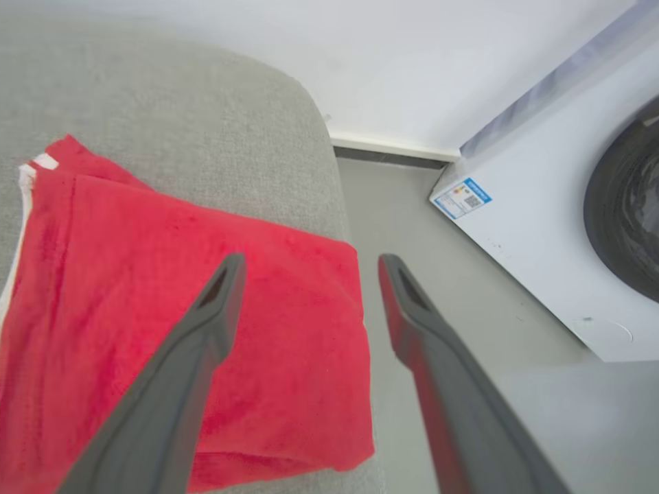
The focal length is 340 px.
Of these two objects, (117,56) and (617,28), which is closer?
(117,56)

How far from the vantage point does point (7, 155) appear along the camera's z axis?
178mm

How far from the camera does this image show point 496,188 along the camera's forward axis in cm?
73.4

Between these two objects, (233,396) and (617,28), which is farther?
(617,28)

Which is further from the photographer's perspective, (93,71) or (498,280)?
(498,280)

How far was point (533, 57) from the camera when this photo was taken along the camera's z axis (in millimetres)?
573

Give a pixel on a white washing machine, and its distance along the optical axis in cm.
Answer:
(556,226), 73.4 cm

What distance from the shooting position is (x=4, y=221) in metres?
0.167

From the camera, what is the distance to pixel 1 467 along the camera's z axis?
12.0cm

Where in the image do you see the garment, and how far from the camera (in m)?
[143, 309], 0.163 m

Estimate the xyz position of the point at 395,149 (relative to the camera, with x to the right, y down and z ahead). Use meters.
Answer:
(0.147, -0.220, 0.763)

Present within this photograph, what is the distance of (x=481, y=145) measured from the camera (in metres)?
0.733

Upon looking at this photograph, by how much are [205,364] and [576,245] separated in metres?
0.873

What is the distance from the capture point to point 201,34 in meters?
0.448

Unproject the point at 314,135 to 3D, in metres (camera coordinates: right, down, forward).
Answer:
(-0.014, -0.103, 0.309)

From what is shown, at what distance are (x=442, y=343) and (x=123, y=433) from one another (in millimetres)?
66

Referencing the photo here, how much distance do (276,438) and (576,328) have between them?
3.402 feet

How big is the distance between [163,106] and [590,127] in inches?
25.49

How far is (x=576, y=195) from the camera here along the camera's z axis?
66.4 cm
